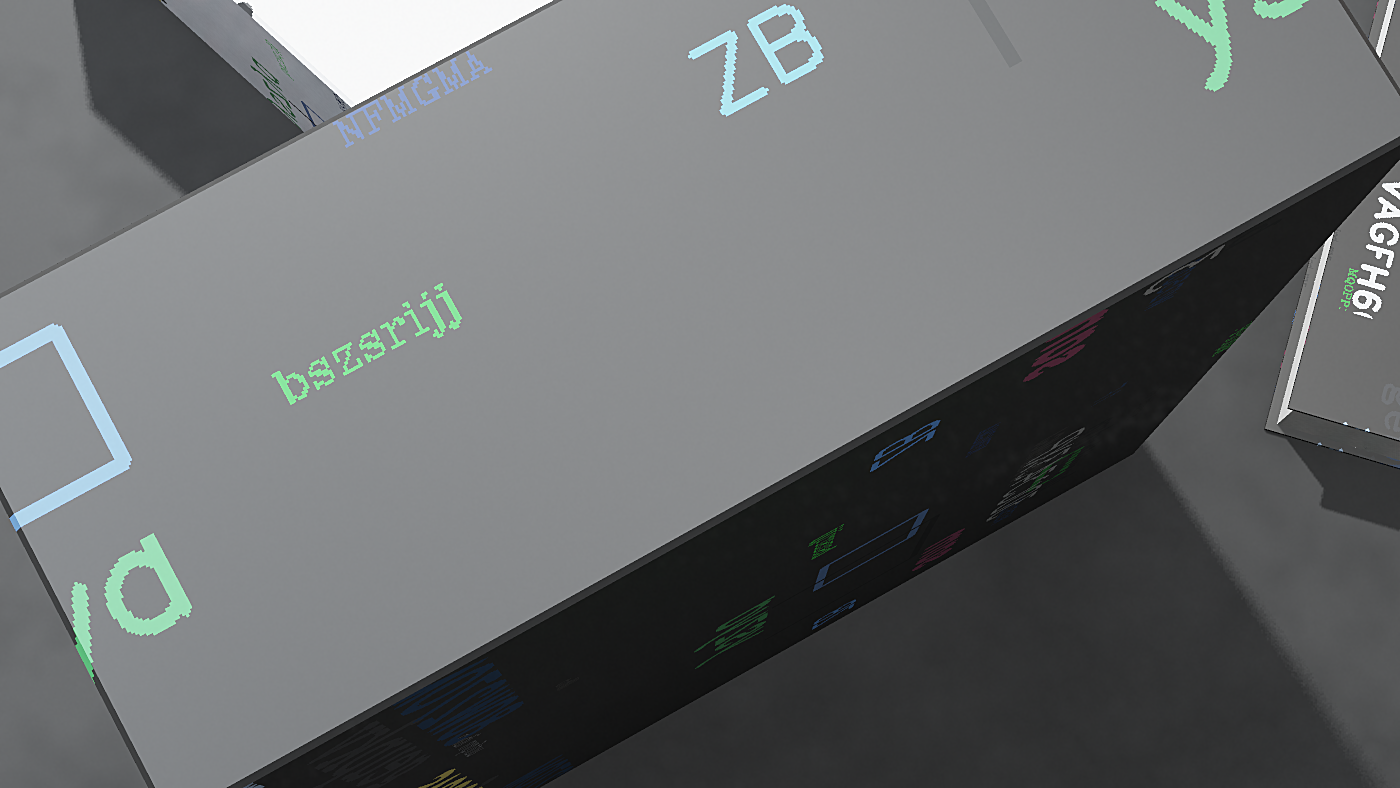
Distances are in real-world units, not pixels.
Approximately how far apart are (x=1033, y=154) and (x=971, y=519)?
163 millimetres

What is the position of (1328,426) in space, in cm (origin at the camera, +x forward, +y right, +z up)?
(50.4, 11.9, -0.6)

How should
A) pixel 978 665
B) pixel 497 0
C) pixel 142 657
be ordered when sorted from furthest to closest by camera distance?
pixel 978 665, pixel 497 0, pixel 142 657

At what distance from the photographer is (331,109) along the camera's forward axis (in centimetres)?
47.2

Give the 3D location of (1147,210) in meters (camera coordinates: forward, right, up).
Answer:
(0.303, 0.051, 0.021)

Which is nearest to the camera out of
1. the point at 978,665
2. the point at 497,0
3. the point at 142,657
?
the point at 142,657

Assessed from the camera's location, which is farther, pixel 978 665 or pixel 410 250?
pixel 978 665

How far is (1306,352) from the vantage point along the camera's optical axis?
0.495 meters

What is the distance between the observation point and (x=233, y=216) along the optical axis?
0.303 meters

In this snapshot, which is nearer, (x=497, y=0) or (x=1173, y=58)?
(x=1173, y=58)

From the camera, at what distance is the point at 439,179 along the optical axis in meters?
0.304

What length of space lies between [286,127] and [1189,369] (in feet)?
0.651

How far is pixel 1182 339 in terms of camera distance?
1.223ft

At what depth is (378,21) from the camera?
454mm

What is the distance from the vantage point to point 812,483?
0.307 meters

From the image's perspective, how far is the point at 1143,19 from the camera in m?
0.307

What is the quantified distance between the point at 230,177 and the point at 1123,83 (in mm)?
103

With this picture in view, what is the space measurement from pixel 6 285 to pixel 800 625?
0.172 m

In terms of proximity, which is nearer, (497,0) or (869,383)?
(869,383)

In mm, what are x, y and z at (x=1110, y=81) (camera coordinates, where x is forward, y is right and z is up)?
(306, 47, 36)

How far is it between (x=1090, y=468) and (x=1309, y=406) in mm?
42

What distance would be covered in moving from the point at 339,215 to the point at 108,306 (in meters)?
0.028

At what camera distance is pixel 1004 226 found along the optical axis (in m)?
0.302
